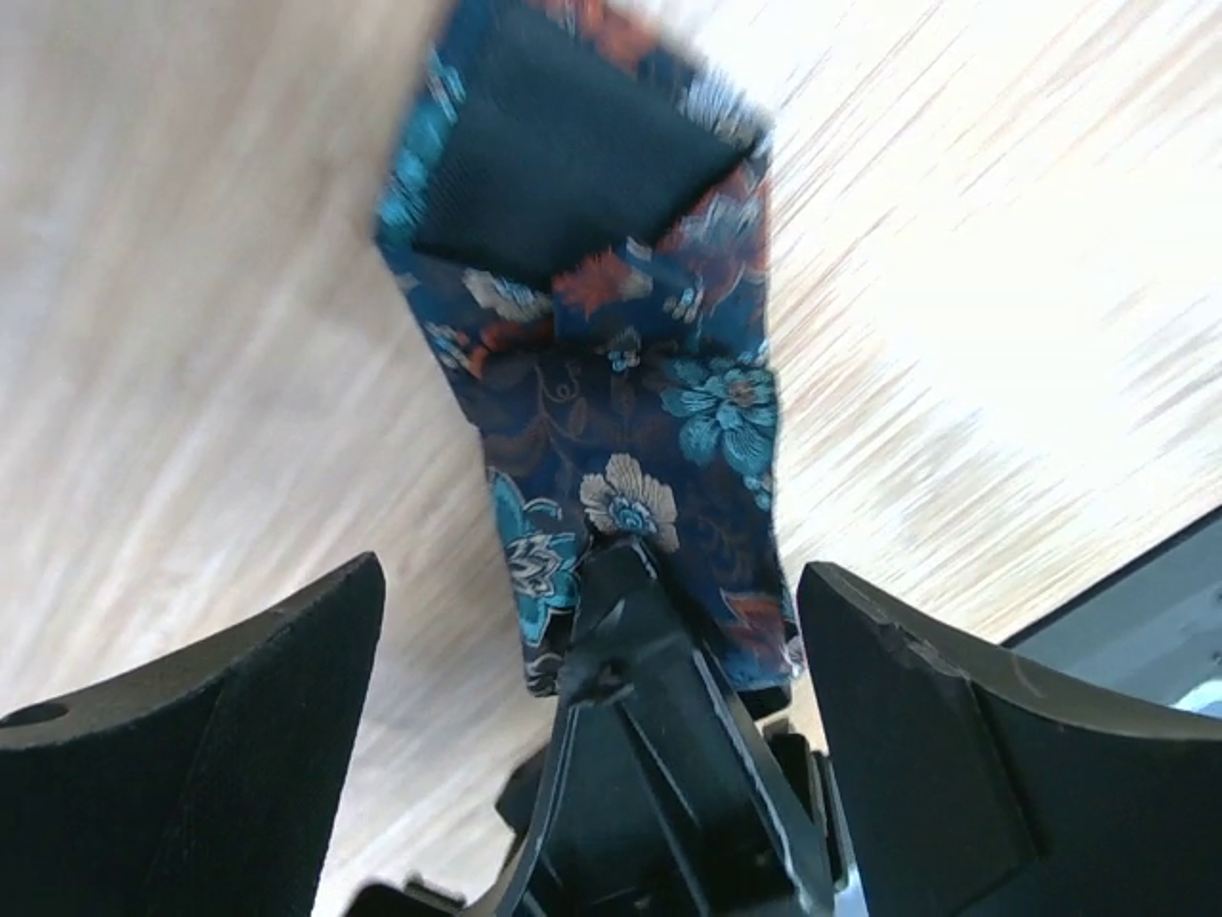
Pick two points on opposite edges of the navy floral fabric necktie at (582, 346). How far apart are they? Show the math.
Physical size ≈ 7.3 cm
Edge pixels: (435, 355), (765, 336)
Apparent size = √((765 - 435)² + (355 - 336)²) = 331 px
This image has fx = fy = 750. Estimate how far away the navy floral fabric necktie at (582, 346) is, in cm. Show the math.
Depth = focal length · physical size / apparent size = 750 · 7.3 / 331 = 16.5 cm
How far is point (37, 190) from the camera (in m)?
0.14
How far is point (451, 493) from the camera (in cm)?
20.3
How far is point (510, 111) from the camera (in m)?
0.14
